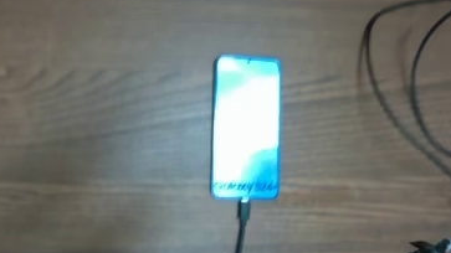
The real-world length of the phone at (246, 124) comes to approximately 16.1 centimetres.
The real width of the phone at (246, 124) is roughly 7.6 centimetres.
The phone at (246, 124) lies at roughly 45.0 centimetres from the camera.
